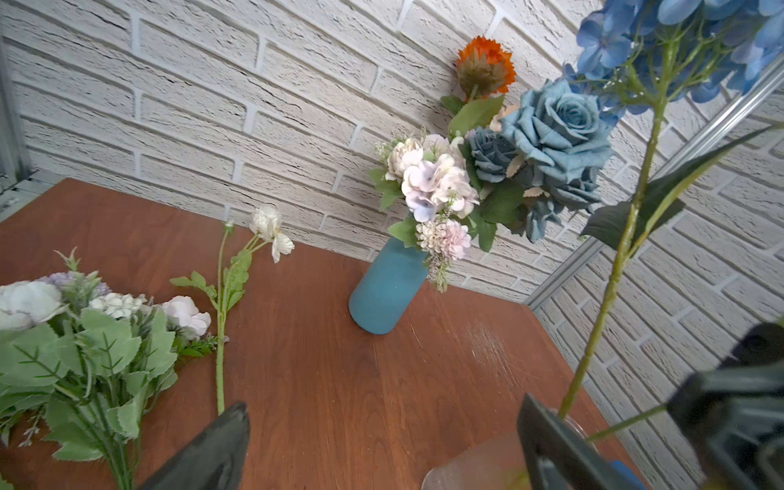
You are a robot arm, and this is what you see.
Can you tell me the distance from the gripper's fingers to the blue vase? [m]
0.343
